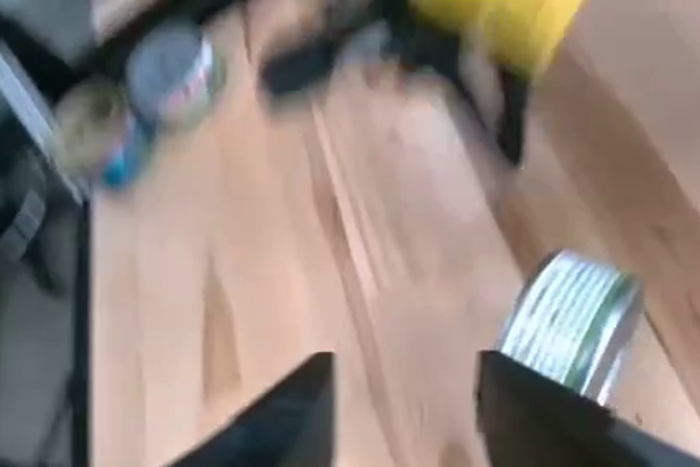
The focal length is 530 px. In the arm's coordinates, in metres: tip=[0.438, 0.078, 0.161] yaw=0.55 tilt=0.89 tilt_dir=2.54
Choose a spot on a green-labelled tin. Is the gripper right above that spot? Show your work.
Green-labelled tin: at (567, 336)
Where the gripper would land: (549, 456)
Error right in the image ~ 0.023 m
Error up in the image ~ 0.030 m
Image right, in the arm's axes = (cos(yaw), sin(yaw)) = (cos(0.55), sin(0.55)) = (0.853, 0.523)
Image up, in the arm's axes = (-sin(yaw), cos(yaw)) = (-0.523, 0.853)
Move = error right * image right + error up * image up = 0.023 * (0.853, 0.523) + 0.030 * (-0.523, 0.853) = (0.004, 0.038) m
Target = tip + move = (0.438, 0.078) + (0.004, 0.038) = (0.442, 0.116) m
Distance to move = sqrt(0.004**2 + 0.038**2) = 0.038 m
Lined up (within 0.02 m)? 0.038 >= 0.02, so no
